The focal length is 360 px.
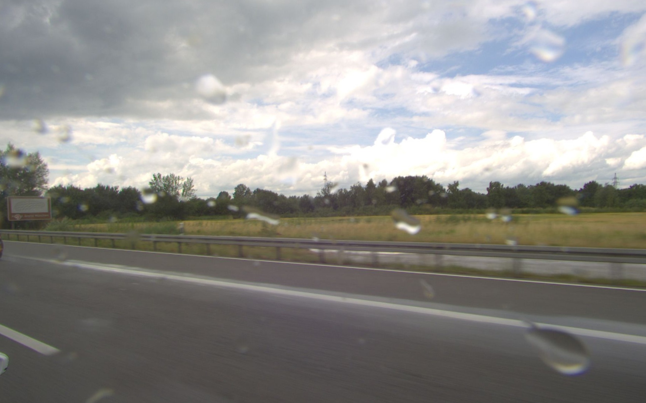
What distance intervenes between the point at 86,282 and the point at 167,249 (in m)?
8.65

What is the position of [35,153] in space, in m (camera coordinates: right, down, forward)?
(-35.19, -5.59, 45.60)

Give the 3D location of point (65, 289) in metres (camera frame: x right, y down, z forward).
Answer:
(-5.30, 1.74, 7.57)

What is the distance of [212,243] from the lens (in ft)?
54.1

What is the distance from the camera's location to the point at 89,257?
543 inches

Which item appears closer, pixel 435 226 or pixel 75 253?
pixel 75 253

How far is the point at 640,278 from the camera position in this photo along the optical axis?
8.45 meters

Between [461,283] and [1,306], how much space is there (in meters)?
8.64

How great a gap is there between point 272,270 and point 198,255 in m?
5.35

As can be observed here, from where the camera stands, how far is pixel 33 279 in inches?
353

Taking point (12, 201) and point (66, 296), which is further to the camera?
point (12, 201)

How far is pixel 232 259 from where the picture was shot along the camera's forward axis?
42.2 feet

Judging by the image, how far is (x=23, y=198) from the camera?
39460mm

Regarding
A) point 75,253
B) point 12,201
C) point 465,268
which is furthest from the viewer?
point 12,201

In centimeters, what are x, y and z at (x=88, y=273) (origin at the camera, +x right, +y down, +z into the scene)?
(-621, 183, 974)

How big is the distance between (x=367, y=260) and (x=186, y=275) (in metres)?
5.93

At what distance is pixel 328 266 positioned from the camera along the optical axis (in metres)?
10.7

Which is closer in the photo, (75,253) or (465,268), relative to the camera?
(465,268)

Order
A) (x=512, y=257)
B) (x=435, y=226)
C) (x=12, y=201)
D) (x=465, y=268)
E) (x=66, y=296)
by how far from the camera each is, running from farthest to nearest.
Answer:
(x=12, y=201), (x=435, y=226), (x=465, y=268), (x=512, y=257), (x=66, y=296)

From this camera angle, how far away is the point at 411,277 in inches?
347

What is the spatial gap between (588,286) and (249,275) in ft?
25.0

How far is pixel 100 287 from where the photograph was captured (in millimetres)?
7784

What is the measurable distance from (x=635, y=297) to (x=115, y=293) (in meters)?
9.66
